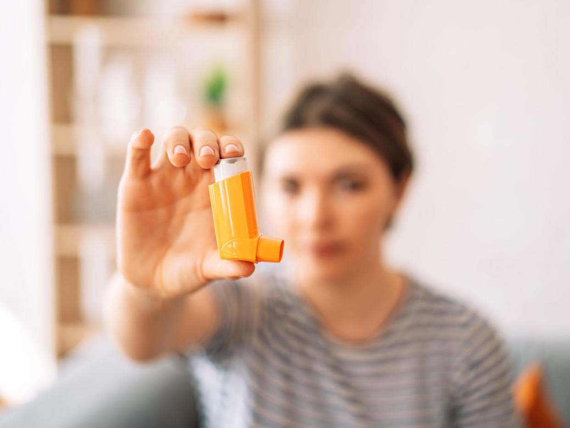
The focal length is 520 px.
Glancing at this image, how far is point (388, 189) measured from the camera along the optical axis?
3.51 ft

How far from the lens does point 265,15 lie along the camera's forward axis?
7.22 feet

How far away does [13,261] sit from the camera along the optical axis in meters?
2.21

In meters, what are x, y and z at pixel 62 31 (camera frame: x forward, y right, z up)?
(2.13, -0.92, 0.75)

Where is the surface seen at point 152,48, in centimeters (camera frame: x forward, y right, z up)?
(231, -59, 74)

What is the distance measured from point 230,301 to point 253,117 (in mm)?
1222

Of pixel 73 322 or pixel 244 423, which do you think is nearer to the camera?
pixel 244 423

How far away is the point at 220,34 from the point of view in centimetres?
206

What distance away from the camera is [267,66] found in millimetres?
2250

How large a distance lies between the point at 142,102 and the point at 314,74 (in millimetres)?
740

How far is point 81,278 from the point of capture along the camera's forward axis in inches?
95.7

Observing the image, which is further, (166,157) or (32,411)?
(32,411)

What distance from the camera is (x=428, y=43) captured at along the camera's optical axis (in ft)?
6.94

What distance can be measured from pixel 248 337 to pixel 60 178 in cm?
159

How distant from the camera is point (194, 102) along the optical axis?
7.47 ft

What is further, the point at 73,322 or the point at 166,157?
the point at 73,322

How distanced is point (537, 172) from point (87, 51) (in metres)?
1.95

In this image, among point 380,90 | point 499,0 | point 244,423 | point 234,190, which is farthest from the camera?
point 499,0

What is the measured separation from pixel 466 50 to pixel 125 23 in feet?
4.54

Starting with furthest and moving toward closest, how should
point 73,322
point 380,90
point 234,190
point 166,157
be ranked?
1. point 73,322
2. point 380,90
3. point 166,157
4. point 234,190

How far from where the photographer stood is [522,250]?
2133 mm

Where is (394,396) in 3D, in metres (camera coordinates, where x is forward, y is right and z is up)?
(1.00, 0.21, -0.35)

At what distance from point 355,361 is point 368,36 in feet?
5.13
